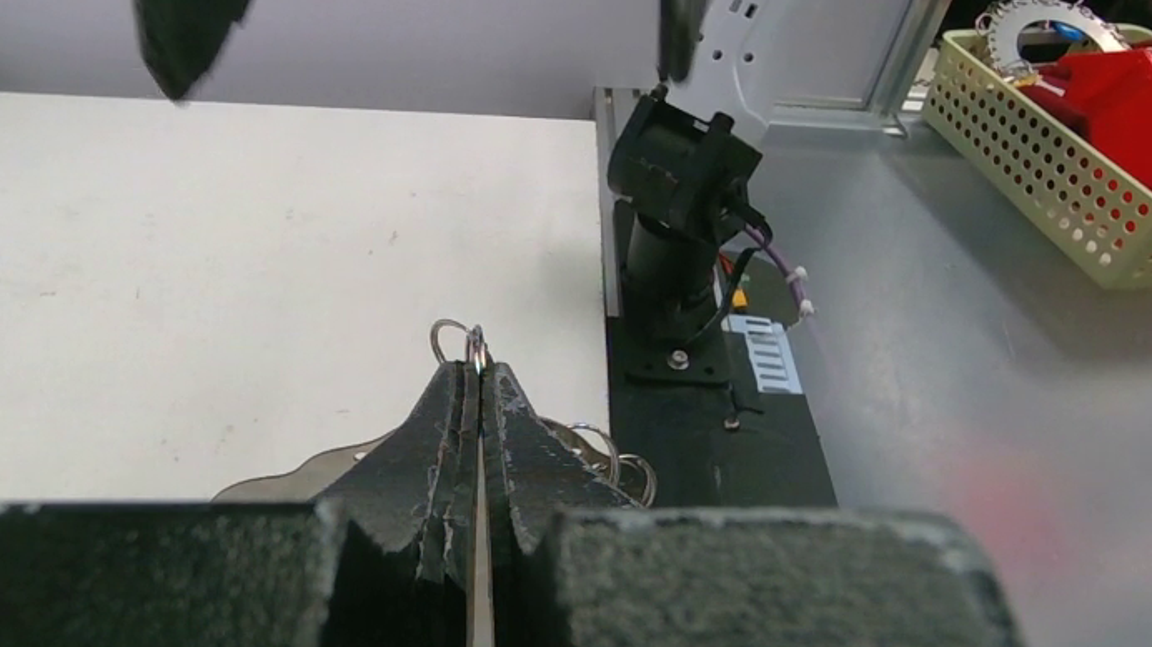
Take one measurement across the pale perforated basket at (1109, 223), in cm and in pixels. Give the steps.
True size ≈ 7.7 cm
Edge pixels: (1020, 210), (1081, 139)
Size in the image = √((1081 - 1020)² + (210 - 139)²) = 94 px
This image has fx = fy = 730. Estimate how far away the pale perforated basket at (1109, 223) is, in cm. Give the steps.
Depth = focal length · true size / size in the image = 730 · 7.7 / 94 = 59.8 cm
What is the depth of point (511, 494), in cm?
7.9
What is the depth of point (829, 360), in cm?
50.3
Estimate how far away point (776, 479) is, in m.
0.43
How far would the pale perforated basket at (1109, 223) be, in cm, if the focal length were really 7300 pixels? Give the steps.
Depth = focal length · true size / size in the image = 7300 · 7.7 / 94 = 598.0 cm
